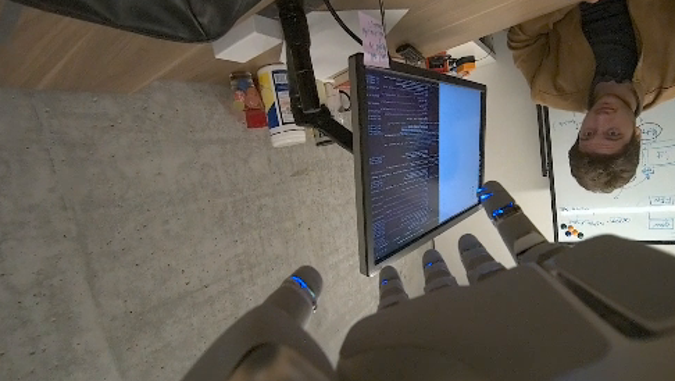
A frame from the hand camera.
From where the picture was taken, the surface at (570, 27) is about 1.032 m away.
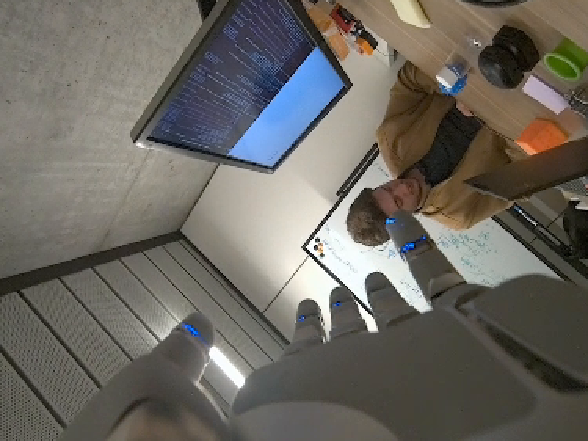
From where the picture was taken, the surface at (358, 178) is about 1.882 m away.
